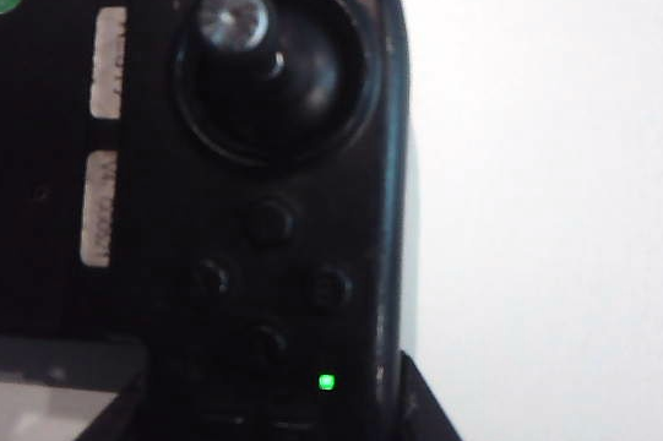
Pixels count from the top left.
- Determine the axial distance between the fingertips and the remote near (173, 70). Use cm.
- 1.8 centimetres
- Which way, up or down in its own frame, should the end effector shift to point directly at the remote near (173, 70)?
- Up
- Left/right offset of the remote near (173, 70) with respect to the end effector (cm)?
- Left 1.6 centimetres
